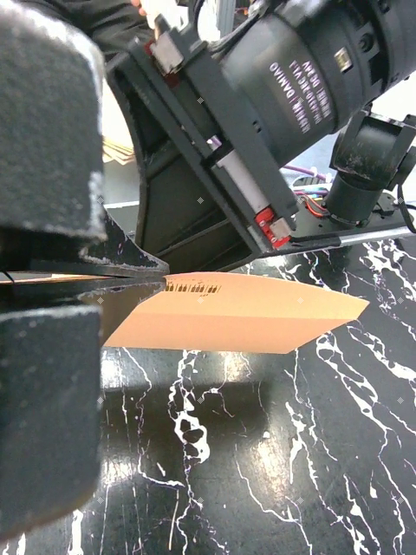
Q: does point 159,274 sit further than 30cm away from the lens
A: Nope.
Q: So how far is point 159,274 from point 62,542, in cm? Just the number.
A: 22.1
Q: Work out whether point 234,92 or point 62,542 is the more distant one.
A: point 62,542
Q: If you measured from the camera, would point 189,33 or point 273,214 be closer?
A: point 189,33
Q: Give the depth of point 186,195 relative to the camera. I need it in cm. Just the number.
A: 15.1
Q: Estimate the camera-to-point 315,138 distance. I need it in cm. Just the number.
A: 14.6
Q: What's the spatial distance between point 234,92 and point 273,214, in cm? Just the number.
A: 5.2
